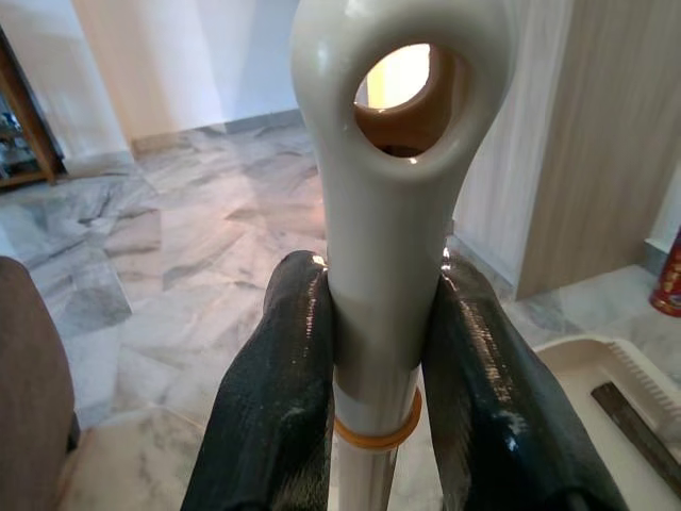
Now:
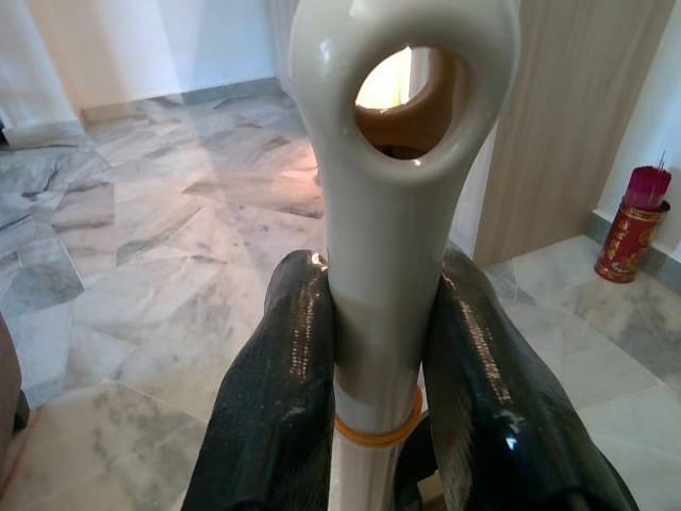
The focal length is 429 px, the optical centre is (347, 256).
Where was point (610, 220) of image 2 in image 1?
[665, 251]
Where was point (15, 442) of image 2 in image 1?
[67, 463]
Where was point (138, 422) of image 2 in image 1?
[181, 448]
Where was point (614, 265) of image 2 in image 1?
[671, 298]
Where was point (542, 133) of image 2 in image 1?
[590, 161]
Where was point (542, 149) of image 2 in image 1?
[590, 177]
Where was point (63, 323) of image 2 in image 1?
[112, 346]
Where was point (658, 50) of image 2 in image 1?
out of view
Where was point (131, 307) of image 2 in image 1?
[176, 331]
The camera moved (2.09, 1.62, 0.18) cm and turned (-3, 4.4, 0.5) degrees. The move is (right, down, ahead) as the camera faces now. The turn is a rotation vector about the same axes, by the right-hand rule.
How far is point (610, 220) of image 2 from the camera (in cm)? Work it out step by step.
Same point in image 1: (665, 251)
Lens distortion: small
With the camera's turn undone = (665, 251) rotated by (3, -4.4, -0.5) degrees = (617, 227)
Parallax in x = 617 - 610 = 7 px, too small to triangulate
Estimated depth ≈ 125.0 cm
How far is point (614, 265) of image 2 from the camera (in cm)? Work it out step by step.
Same point in image 1: (671, 298)
Lens distortion: small
With the camera's turn undone = (671, 298) rotated by (3, -4.4, -0.5) degrees = (621, 271)
Parallax in x = 621 - 614 = 7 px, too small to triangulate
Estimated depth ≈ 114.4 cm
